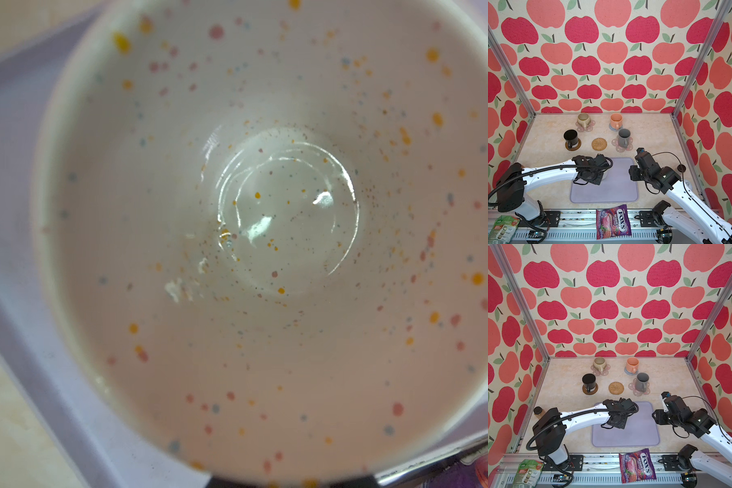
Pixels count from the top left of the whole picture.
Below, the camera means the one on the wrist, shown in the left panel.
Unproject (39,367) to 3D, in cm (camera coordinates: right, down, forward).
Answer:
(-11.5, 6.6, 18.2)

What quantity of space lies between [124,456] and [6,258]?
13.1cm

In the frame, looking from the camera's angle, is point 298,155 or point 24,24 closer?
point 298,155

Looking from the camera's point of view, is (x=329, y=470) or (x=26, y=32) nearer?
(x=329, y=470)

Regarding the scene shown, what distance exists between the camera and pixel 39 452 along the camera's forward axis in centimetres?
20.1

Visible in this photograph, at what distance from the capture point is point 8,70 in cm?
14.6

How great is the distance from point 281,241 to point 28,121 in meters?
0.136

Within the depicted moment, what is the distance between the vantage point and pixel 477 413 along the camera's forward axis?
5.97 inches

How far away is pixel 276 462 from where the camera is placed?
0.060 meters

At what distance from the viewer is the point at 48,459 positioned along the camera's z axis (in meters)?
0.202

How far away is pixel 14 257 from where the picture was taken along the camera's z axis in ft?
0.560

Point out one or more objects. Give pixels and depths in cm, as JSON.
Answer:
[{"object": "speckled mug", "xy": [287, 211], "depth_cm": 13.3}]

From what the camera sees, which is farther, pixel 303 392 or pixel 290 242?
pixel 290 242

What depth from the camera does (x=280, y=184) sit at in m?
0.132

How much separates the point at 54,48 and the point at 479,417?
0.985 ft

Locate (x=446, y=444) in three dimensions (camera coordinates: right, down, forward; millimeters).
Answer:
(126, 116, 152)

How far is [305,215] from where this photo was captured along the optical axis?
0.132m
